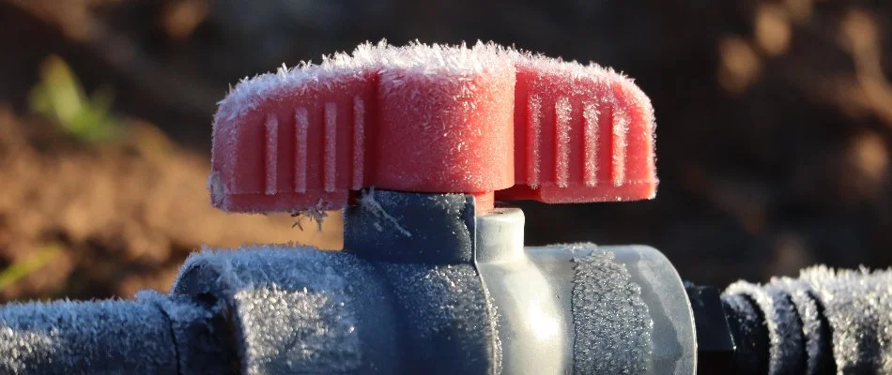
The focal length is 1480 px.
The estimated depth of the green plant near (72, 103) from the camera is 46.2 cm.
